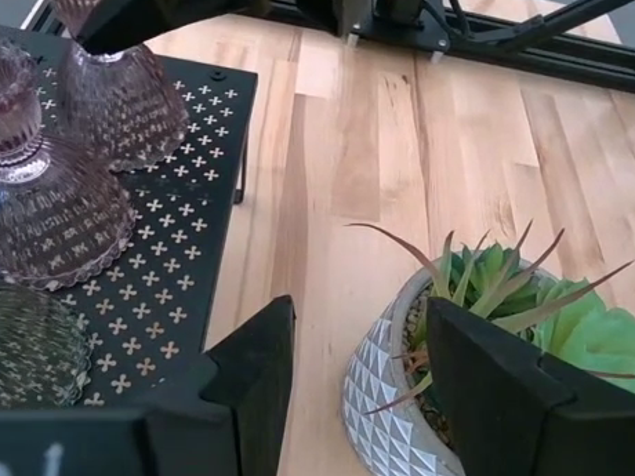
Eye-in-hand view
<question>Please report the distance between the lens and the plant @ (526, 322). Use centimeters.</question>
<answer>It's roughly 19.7 cm from the lens.</answer>
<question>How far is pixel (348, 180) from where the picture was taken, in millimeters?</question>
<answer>Depth: 435 mm.</answer>
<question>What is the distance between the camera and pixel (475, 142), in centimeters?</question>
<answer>About 49.3 cm.</answer>
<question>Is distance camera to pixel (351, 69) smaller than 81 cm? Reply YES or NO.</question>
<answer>YES</answer>
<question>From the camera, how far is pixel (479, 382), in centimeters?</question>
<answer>The camera is 7.7 cm from pixel (479, 382).</answer>
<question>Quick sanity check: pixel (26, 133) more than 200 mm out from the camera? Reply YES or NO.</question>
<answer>NO</answer>
